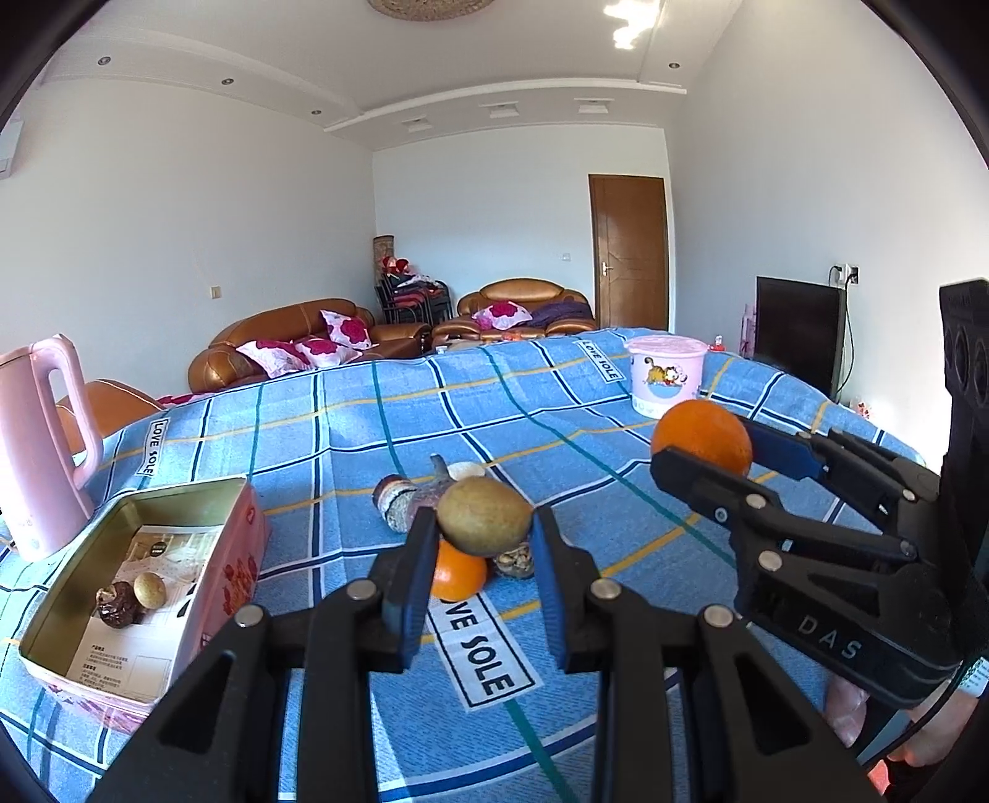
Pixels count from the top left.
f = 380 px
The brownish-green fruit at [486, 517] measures 1 in across.
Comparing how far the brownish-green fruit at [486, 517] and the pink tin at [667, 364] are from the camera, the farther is the pink tin.
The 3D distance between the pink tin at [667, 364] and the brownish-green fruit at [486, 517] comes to 14 in.
